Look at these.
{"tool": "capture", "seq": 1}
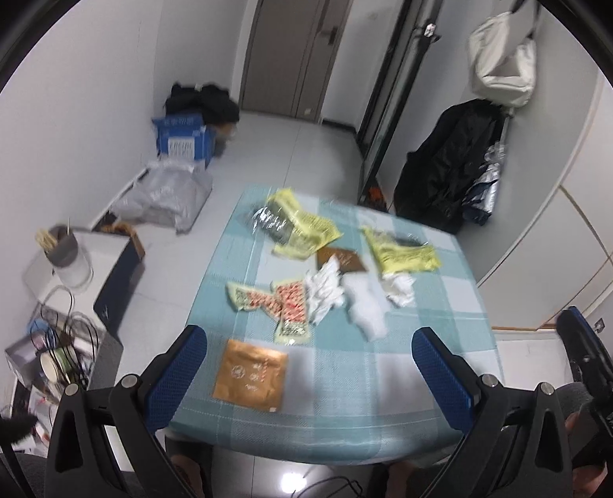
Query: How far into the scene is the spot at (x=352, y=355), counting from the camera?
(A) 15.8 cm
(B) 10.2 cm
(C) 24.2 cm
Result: C
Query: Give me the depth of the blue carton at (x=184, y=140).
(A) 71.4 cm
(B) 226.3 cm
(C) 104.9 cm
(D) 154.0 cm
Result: C
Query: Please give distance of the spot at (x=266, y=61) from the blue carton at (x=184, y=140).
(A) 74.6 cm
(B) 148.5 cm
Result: B
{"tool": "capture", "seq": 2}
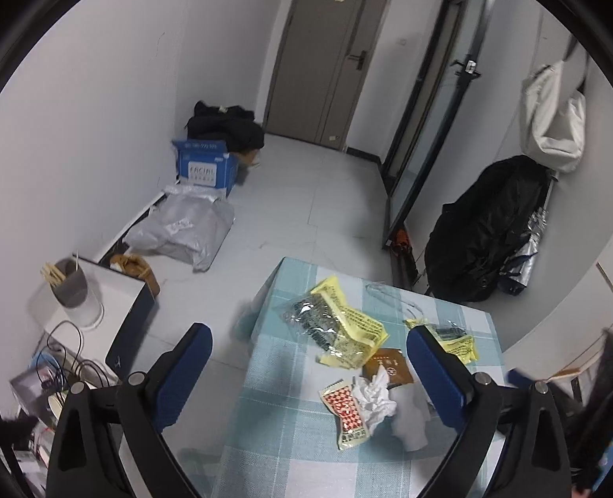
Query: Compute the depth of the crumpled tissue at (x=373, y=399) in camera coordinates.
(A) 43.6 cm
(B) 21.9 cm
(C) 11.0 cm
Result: B
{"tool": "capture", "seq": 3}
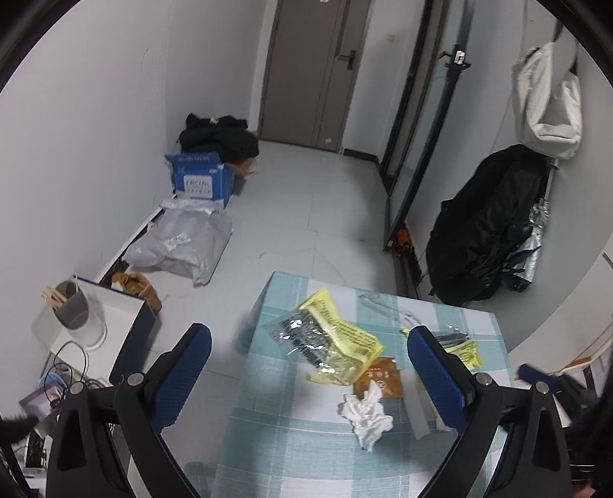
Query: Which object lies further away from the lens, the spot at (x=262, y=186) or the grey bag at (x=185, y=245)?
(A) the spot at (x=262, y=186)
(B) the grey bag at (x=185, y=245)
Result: A
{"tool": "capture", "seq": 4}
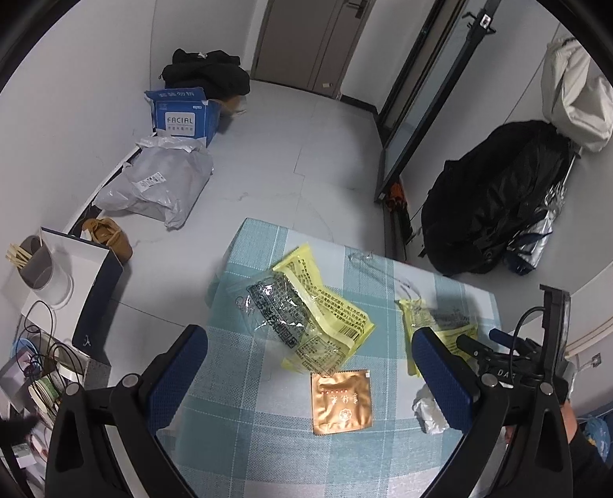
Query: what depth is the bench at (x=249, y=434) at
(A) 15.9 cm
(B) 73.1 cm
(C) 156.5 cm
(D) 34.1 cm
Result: A
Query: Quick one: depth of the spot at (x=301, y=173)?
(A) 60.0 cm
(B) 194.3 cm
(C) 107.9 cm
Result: C
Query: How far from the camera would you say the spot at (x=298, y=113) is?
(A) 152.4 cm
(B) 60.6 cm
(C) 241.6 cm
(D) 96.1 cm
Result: A
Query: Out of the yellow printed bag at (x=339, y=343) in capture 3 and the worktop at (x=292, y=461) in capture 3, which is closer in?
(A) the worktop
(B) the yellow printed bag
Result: A
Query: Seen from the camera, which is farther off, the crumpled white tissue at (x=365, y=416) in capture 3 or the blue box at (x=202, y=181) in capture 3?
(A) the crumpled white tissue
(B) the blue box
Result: B
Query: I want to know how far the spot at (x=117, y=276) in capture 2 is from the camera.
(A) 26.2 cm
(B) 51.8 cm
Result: B
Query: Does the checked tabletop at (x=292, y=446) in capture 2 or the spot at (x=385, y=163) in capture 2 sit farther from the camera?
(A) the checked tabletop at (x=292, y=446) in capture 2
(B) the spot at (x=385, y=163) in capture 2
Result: B
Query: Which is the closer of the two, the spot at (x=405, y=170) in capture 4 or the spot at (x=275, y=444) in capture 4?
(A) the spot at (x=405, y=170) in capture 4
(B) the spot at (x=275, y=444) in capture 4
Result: B
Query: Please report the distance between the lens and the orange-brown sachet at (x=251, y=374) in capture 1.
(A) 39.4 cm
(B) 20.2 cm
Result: B
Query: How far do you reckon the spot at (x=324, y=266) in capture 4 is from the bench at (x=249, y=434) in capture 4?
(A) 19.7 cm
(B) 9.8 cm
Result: A
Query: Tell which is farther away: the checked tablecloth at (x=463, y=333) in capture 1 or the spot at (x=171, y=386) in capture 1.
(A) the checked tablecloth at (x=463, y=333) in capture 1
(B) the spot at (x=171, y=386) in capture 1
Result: A
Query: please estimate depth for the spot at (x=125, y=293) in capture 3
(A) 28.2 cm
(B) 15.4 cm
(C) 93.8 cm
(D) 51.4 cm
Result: D
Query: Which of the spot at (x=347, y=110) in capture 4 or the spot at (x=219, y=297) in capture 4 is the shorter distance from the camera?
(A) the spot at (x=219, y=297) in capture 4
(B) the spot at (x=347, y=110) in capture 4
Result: A
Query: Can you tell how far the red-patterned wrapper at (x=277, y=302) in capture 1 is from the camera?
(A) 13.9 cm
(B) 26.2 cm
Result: B
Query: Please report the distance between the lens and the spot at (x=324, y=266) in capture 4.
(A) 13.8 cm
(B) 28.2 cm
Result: B
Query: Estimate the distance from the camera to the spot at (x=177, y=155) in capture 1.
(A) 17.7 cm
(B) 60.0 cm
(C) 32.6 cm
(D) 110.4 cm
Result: D
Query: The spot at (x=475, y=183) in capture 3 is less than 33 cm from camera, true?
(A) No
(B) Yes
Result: A
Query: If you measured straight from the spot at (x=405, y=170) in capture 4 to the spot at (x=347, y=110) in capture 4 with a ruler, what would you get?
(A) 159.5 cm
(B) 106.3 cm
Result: B
